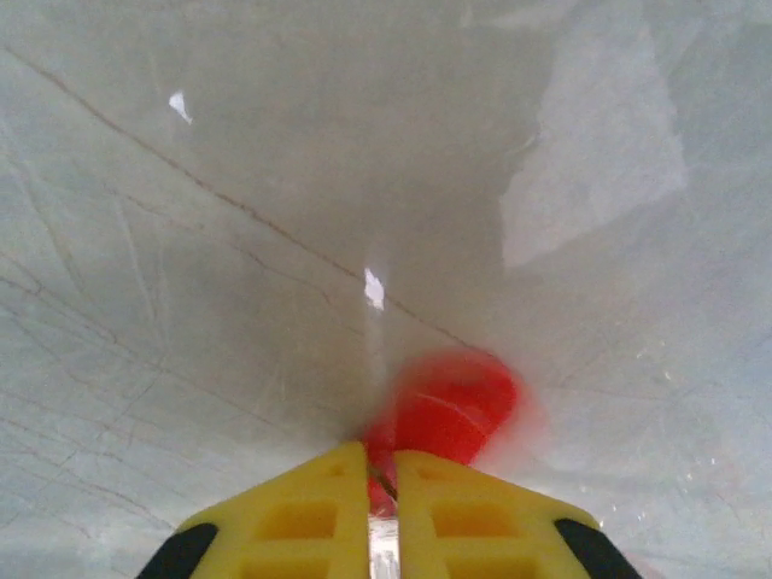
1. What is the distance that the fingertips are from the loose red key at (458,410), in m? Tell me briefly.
Straight-line range from the fingertips to the loose red key at (458,410): 0.019 m.
